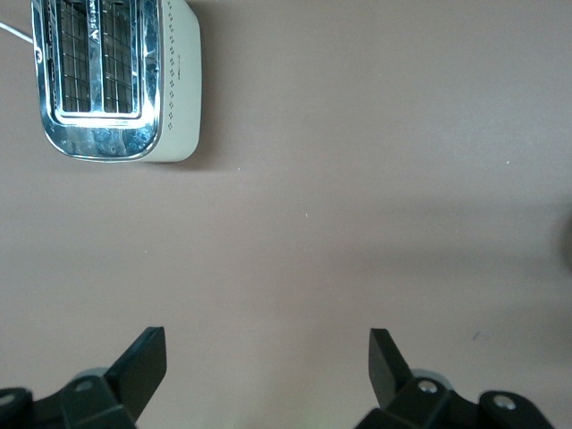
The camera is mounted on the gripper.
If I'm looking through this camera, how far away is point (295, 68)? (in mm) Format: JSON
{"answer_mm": 561}
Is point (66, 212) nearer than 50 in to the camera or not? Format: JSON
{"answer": true}
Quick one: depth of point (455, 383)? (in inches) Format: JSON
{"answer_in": 24.7}
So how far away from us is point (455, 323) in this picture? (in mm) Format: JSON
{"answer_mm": 610}
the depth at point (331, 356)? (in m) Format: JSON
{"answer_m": 0.630}
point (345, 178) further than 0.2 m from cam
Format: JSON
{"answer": true}
